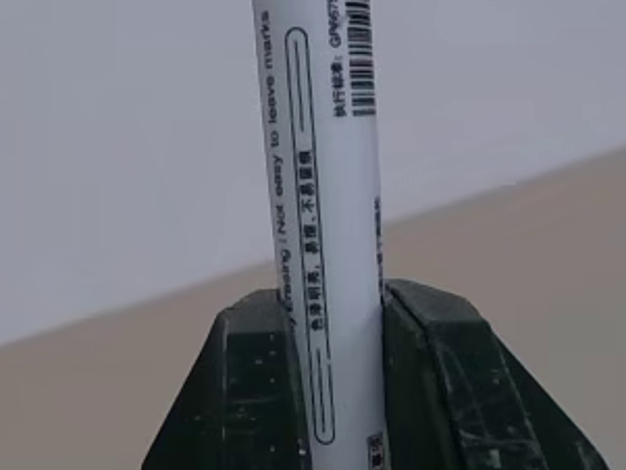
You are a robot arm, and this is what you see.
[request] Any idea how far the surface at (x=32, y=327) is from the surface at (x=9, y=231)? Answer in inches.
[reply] Straight line: 3.0 inches.
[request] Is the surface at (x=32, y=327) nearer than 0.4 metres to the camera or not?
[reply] no
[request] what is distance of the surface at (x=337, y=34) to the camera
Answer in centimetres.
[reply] 8.9 centimetres.
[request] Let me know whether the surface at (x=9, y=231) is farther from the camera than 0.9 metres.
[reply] no
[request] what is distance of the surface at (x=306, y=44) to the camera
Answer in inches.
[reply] 3.5 inches.
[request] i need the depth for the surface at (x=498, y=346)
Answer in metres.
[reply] I'd say 0.081 metres.
